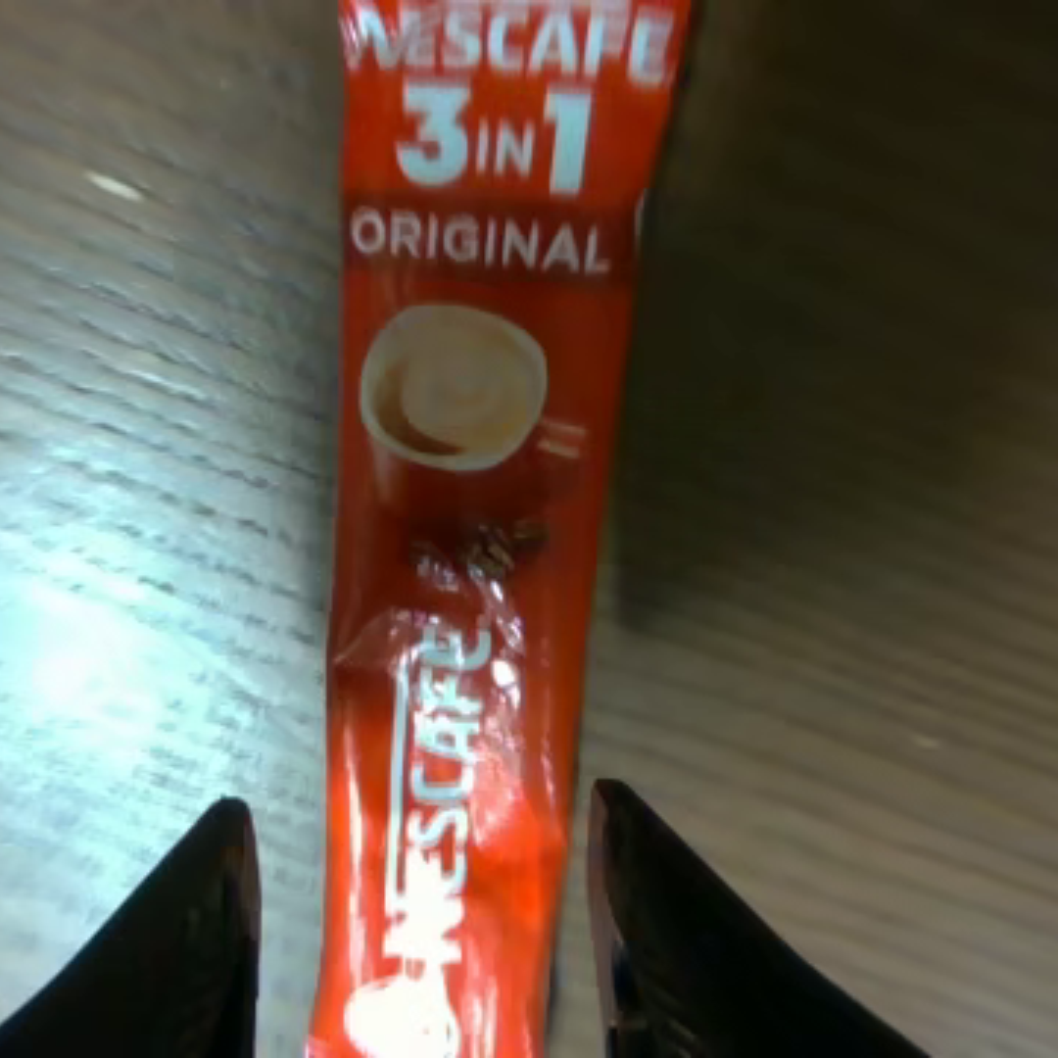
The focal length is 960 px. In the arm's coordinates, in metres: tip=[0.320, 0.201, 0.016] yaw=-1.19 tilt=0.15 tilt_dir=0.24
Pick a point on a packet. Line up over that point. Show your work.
Packet: at (509, 92)
Where the gripper would land: (396, 835)
Gap right in the image ≈ 0.009 m
Gap up in the image ≈ 0.073 m
Image right, in the arm's axes = (cos(yaw), sin(yaw)) = (cos(-1.19), sin(-1.19)) = (0.372, -0.928)
Image up, in the arm's axes = (-sin(yaw), cos(yaw)) = (0.928, 0.372)
Move = gap right * image right + gap up * image up = 0.009 * (0.372, -0.928) + 0.073 * (0.928, 0.372) = (0.071, 0.019) m
Target = tip + move = (0.320, 0.201) + (0.071, 0.019) = (0.391, 0.220) m
Distance to move = sqrt(0.071^2 + 0.019^2) = 0.073 m
Lined up to begin with (within 0.02 m)? 0.073 >= 0.02, so no
